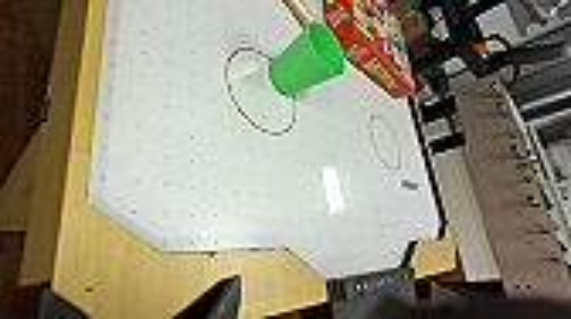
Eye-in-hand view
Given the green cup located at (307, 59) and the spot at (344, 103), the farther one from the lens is the spot at (344, 103).
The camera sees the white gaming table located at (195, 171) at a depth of 12.2 in.
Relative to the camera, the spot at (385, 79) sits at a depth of 27.7 in.
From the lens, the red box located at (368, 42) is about 24.1 in away.
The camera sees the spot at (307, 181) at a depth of 17.0 in.
